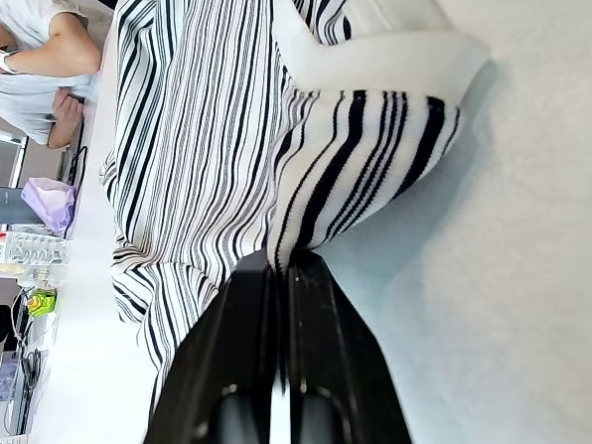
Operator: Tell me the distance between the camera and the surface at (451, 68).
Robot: 8.6 cm
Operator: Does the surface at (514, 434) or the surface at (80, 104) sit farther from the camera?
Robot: The surface at (80, 104)
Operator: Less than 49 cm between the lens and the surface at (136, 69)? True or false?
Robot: True
